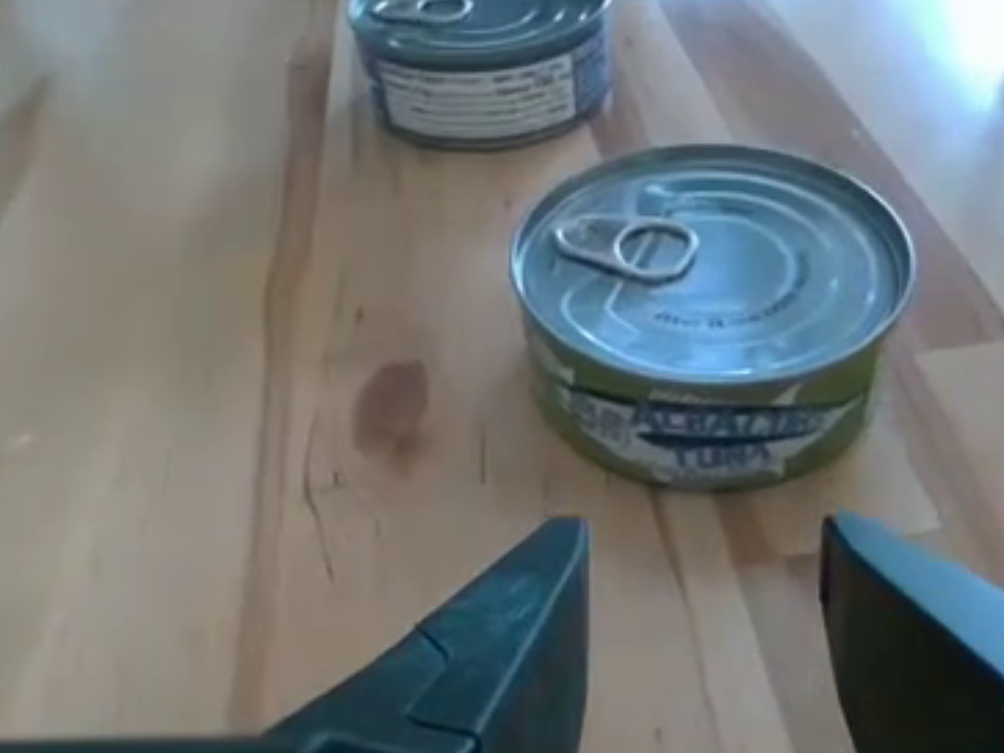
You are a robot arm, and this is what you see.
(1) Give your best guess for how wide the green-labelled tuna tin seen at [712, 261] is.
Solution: That'd be about 7.3cm.
